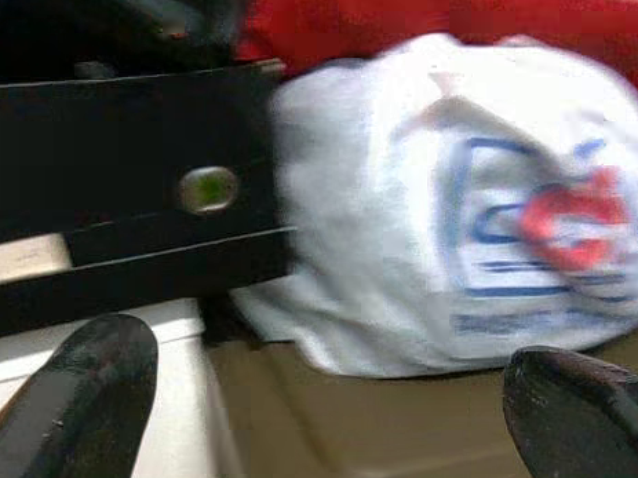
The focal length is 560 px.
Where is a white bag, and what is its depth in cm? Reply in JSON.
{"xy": [489, 201], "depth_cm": 34.7}
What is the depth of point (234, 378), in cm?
37.8
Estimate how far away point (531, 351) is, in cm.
9.7
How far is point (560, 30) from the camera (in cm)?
41.3
